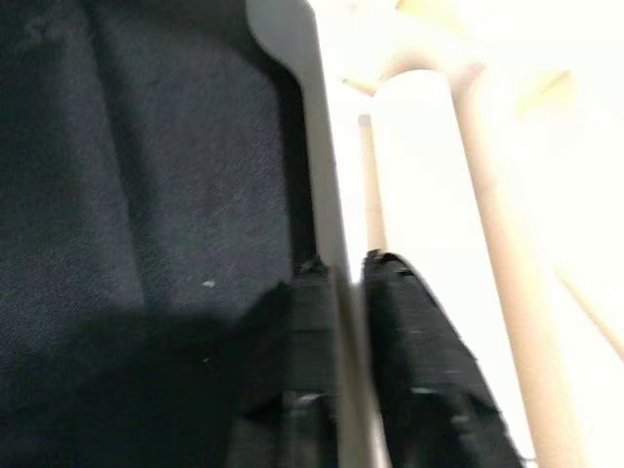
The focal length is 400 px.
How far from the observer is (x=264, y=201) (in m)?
0.12

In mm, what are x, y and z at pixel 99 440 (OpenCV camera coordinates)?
(-48, 48, 89)

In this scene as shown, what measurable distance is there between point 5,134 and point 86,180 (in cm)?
2.3

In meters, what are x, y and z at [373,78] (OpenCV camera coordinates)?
(0.022, -0.054, 0.142)

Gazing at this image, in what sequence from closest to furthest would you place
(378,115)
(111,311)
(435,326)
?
(435,326)
(111,311)
(378,115)

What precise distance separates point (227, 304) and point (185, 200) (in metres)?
0.03

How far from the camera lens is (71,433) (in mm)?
88

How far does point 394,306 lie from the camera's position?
0.07 metres

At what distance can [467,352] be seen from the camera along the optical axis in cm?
6.4

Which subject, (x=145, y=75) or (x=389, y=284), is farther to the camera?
(x=145, y=75)

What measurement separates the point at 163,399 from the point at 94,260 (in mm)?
38

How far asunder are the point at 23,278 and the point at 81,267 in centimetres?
1.2

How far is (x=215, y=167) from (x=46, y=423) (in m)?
0.07

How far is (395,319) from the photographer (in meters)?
0.07

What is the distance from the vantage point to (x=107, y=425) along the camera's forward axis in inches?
3.54

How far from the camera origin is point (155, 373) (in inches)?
3.75

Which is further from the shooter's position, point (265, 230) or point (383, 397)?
point (265, 230)

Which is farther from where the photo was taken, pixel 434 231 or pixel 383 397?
pixel 434 231

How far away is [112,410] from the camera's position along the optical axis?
91 millimetres

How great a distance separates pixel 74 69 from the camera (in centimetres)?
11.3

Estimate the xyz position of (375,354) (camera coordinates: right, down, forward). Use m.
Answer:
(0.012, 0.024, 0.076)

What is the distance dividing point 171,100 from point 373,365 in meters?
0.10

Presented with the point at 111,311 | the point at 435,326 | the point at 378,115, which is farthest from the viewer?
the point at 378,115
